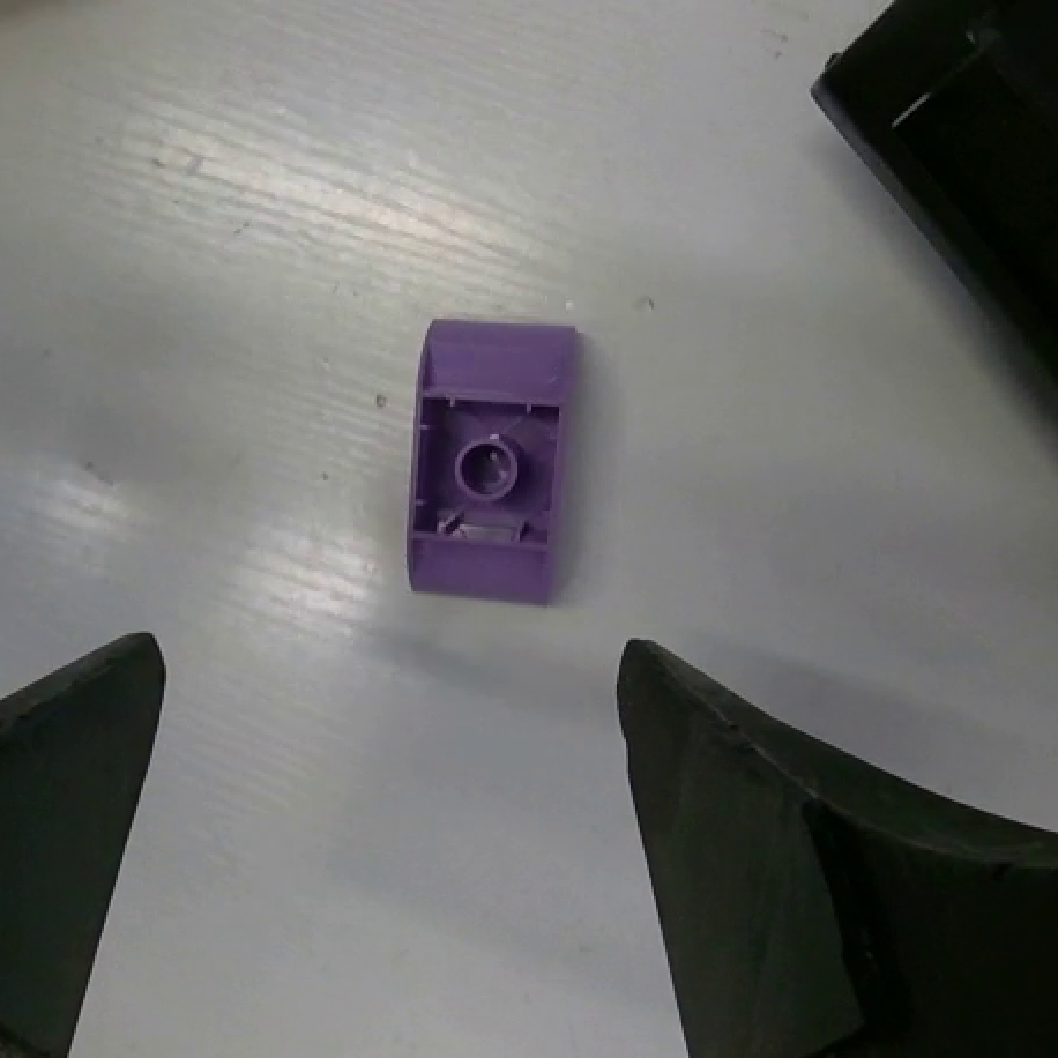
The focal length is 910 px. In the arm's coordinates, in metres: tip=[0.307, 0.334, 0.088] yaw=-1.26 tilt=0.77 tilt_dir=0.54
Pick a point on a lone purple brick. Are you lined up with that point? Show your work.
Lone purple brick: pixel (488, 458)
Spot straight below the gripper: (448, 602)
Offset right in the picture ≈ 0.008 m
Offset up in the picture ≈ 0.032 m
Picture right, in the arm's axes = (cos(yaw), sin(yaw)) = (cos(-1.26), sin(-1.26)) = (0.306, -0.952)
Picture up, in the arm's axes = (-sin(yaw), cos(yaw)) = (0.952, 0.306)
Move = offset right · picture right + offset up · picture up = 0.008 · (0.306, -0.952) + 0.032 · (0.952, 0.306) = (0.033, 0.002) m
Goal = tip + move = (0.307, 0.334) + (0.033, 0.002) = (0.340, 0.336) m
Distance to move = √(0.033² + 0.002²) = 0.033 m
Lined up (within 0.02 m)? 0.033 ≥ 0.02, so no
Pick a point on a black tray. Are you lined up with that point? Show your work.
Black tray: pixel (1024, 185)
Spot straight below the gripper: (448, 602)
Offset right in the picture ≈ 0.101 m
Offset up in the picture ≈ 0.079 m
Picture right, in the arm's axes = (cos(yaw), sin(yaw)) = (cos(-1.26), sin(-1.26)) = (0.306, -0.952)
Picture up, in the arm's axes = (-sin(yaw), cos(yaw)) = (0.952, 0.306)
Move = offset right · picture right + offset up · picture up = 0.101 · (0.306, -0.952) + 0.079 · (0.952, 0.306) = (0.106, -0.072) m
Goal = tip + move = (0.307, 0.334) + (0.106, -0.072) = (0.413, 0.262) m
Distance to move = √(0.106² + (-0.072)²) = 0.128 m
Lined up (within 0.02 m)? 0.128 ≥ 0.02, so no
